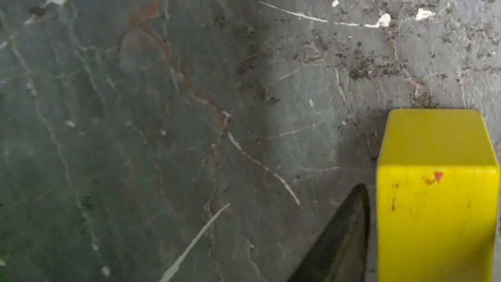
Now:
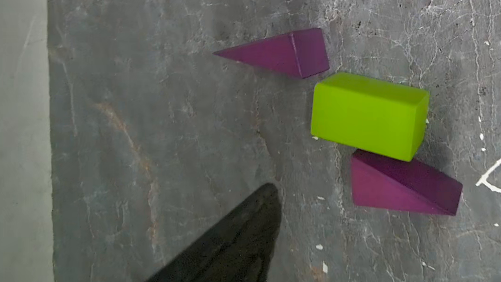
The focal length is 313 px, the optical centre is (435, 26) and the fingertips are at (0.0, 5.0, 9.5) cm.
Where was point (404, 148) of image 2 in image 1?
out of view
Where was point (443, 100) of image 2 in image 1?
[19, 226]
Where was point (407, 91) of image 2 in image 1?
out of view
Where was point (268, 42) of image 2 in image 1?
out of view
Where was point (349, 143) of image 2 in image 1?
out of view
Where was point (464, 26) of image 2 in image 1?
[18, 98]
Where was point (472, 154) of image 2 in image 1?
out of view
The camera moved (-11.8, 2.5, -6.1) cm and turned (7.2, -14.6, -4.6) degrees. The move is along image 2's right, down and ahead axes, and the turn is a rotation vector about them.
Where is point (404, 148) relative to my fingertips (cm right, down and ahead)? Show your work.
In image 1: out of view, so can't triangulate
Depth by eye ≈ 16.4 cm
Right of the camera ≈ -1.6 cm
Down from the camera ≈ 6.0 cm
From the fingertips = (right, down, depth) - fingertips = (-1.6, 6.0, 16.4) - (0.0, 5.0, 9.5) = (-1.6, 1.0, 6.9) cm
Between the fingers? no
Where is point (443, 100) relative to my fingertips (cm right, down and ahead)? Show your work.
In image 1: (19, 226)
Lens distortion: small
Corrected for the turn = (19, 226) rotated by (-7.2, 14.6, 4.6) degrees = (155, 200)
Parallax in x = 155 - 443 = -288 px
Pixels from centre = 155 - 435 = -280 px
Depth = (focal length * move right - pixels from centre * move ahead) / parallax = (313 * (-11.8) - (-280) * (-6.1)) / (-288) = (-3693.4 - 1708) / (-288) = -5401.4 / (-288) = 18.8 cm
Right of the camera ≈ 0.5 cm
Down from the camera ≈ 4.1 cm
From the fingertips = (right, down, depth) - fingertips = (0.5, 4.1, 18.8) - (0.0, 5.0, 9.5) = (0.5, -0.9, 9.3) cm
Between the fingers? no
